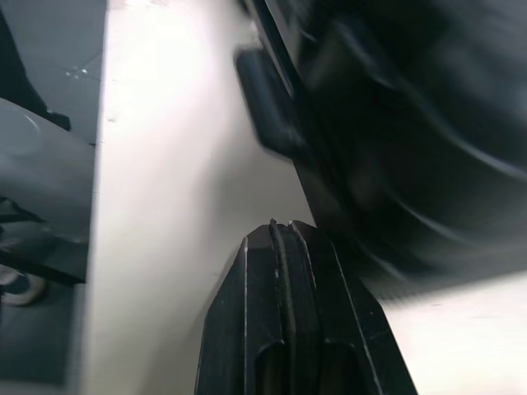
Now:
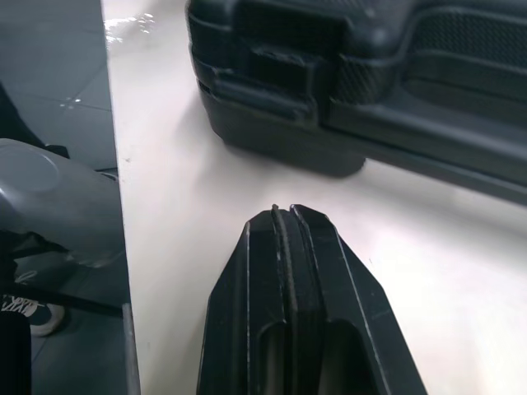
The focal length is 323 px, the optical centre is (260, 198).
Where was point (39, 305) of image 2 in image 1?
[18, 274]
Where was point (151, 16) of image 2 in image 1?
out of view
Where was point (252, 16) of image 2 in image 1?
moved
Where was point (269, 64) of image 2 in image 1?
moved
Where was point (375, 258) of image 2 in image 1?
hidden
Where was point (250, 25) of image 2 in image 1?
out of view
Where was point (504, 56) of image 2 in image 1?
out of view
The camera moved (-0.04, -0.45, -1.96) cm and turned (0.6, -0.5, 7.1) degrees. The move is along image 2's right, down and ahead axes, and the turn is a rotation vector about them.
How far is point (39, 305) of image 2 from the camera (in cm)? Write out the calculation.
Match in image 1: (18, 274)
Lens distortion: small
With the camera's turn undone = (18, 274) rotated by (-0.6, 0.5, -7.1) degrees = (33, 306)
Disparity in x = 33 - 39 = -6 px, too small to triangulate
Estimated depth: about 80.8 cm
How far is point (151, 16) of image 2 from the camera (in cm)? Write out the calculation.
Match in image 1: out of view, so can't triangulate
Estimated depth: about 23.3 cm
